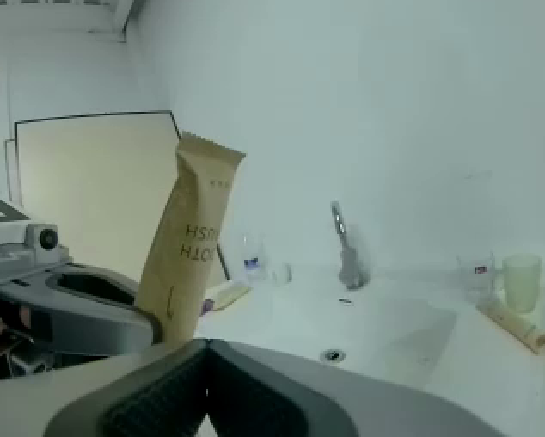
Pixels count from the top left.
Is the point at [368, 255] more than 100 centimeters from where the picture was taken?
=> No
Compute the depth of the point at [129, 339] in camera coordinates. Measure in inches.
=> I'd say 4.7 inches.
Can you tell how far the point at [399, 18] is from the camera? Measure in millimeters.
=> It's roughly 550 millimeters from the lens.
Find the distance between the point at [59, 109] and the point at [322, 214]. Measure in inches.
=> It's about 63.2 inches.
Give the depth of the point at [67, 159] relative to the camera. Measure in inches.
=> The point at [67, 159] sits about 38.1 inches away.
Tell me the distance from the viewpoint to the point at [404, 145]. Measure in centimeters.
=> About 64.1 centimeters.
